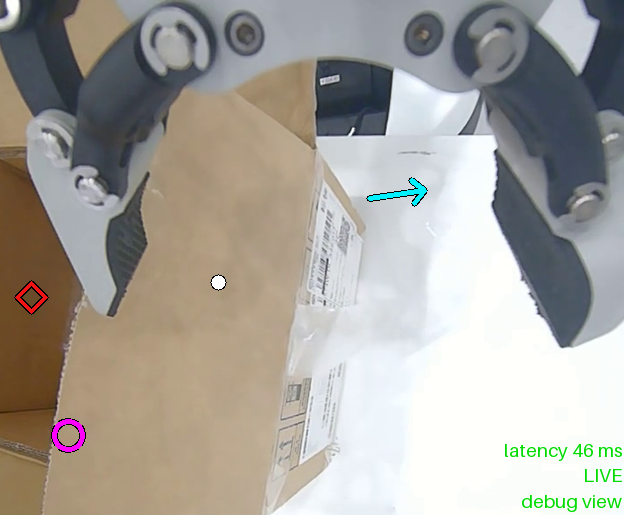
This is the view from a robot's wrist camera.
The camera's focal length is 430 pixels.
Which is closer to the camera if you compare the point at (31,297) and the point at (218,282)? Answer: point at (218,282)
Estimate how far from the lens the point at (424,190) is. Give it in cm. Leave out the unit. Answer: 41.7
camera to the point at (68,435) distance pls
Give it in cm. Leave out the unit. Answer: 14.4
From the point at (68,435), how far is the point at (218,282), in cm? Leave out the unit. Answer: 8.4
